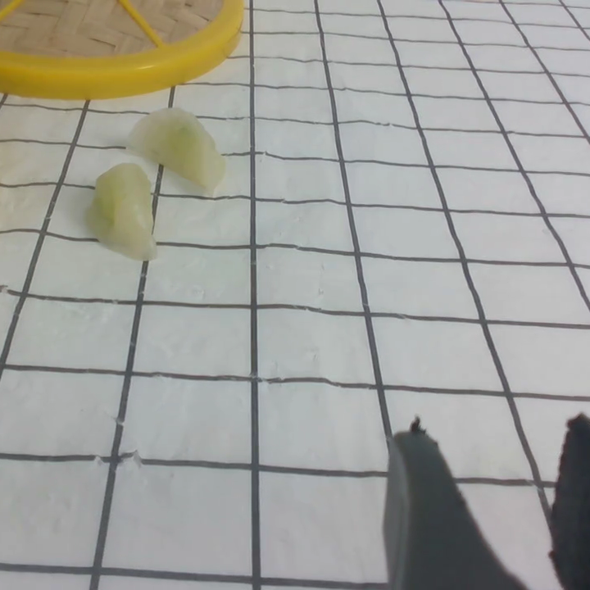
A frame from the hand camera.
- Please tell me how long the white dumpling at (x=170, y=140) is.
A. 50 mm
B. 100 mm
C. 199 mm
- A
